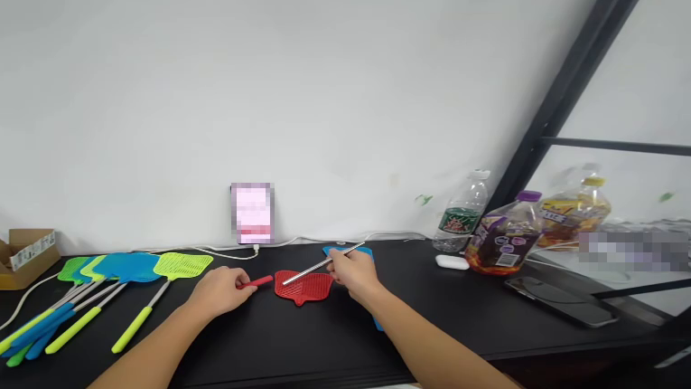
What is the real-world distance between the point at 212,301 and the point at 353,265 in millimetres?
218

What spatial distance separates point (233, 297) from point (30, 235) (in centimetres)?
48.7

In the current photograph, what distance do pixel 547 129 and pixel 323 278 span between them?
1.924 ft

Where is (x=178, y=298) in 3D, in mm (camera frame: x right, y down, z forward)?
(-270, 219, 396)

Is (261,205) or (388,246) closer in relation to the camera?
(261,205)

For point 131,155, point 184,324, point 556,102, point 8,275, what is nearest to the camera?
point 184,324

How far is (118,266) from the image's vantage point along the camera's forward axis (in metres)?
0.44

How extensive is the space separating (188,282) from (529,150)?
0.77 metres

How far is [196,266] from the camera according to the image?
500mm

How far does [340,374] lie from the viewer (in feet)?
1.10

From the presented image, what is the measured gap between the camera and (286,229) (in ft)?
2.13

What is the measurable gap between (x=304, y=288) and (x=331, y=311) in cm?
6.6

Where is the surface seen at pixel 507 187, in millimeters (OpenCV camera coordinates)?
(354, -9, 774)

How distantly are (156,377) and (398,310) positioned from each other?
29.1cm

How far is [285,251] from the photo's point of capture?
0.64m

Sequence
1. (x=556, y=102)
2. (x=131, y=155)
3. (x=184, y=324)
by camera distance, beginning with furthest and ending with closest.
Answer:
(x=556, y=102) → (x=131, y=155) → (x=184, y=324)

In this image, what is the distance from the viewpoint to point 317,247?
2.281 feet

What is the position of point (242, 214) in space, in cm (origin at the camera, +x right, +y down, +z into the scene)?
(-20.3, 4.7, 55.7)

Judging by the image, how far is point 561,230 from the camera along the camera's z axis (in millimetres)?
759

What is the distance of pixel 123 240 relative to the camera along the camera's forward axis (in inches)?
20.90

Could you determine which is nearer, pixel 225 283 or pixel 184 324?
pixel 184 324

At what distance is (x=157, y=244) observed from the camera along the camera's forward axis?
0.54m
